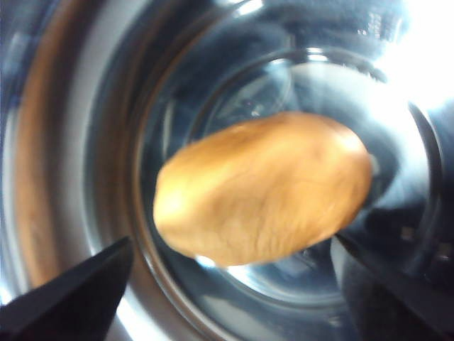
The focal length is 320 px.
> Where in the image can you see the orange-brown potato?
(266, 188)
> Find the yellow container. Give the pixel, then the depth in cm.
not in this picture
